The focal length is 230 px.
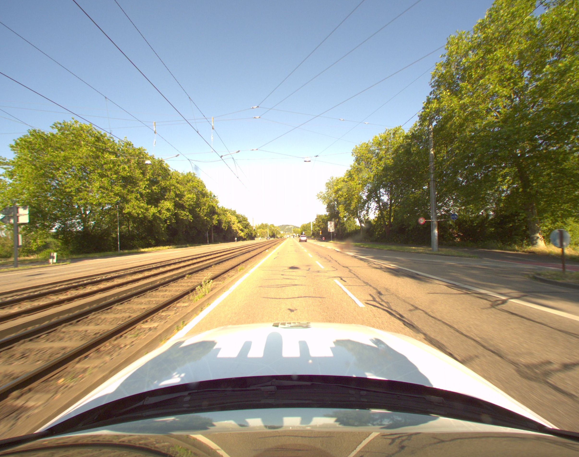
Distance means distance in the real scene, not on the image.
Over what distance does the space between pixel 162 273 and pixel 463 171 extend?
26244 millimetres

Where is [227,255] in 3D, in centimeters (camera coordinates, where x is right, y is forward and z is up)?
(-584, 2177, -248)

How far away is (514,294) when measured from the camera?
571 cm

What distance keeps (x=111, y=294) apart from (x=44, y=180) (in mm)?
31166

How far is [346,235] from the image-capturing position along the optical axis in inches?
2313

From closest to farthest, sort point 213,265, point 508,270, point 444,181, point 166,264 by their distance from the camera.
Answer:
1. point 508,270
2. point 213,265
3. point 166,264
4. point 444,181

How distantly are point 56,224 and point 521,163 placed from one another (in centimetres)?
5167

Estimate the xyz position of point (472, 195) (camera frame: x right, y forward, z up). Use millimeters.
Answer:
(15864, 20272, 2774)

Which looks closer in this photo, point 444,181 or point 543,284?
point 543,284

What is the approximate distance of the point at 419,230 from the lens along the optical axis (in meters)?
32.5

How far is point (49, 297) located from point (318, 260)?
11.8 meters

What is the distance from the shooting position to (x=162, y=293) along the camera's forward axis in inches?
281

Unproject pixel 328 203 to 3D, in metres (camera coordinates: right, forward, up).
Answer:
(10.21, 60.46, 6.44)

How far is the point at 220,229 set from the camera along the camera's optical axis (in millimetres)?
75609

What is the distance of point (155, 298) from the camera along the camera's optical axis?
6566 mm

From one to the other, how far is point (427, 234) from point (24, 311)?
34.7 metres

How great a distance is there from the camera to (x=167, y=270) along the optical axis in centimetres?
1123

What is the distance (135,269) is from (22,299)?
6169mm

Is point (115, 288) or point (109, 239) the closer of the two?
point (115, 288)

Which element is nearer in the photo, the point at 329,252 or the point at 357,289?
the point at 357,289

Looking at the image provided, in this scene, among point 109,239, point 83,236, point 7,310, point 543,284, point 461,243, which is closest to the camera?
point 7,310

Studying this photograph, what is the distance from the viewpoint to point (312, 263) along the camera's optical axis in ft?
43.4

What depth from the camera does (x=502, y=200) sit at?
20.6 metres
